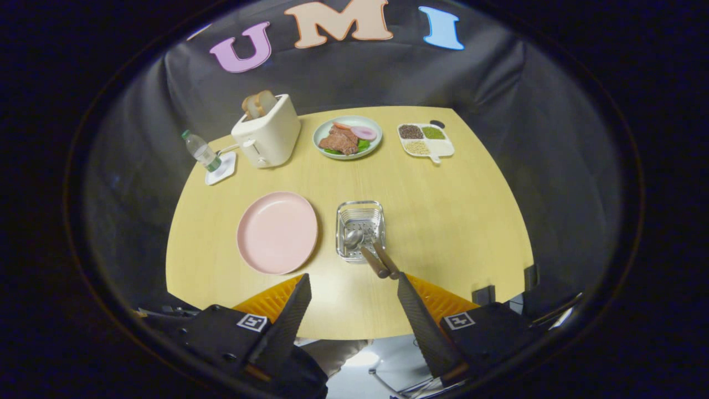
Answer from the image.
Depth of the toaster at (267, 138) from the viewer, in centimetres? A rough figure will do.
37cm
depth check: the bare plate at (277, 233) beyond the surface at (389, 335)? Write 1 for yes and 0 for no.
1
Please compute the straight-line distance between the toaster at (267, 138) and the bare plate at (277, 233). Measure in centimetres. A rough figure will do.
26cm
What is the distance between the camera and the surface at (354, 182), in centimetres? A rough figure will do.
44cm
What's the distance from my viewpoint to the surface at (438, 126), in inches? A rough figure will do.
21in
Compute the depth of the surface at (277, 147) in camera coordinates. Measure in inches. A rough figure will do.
17in
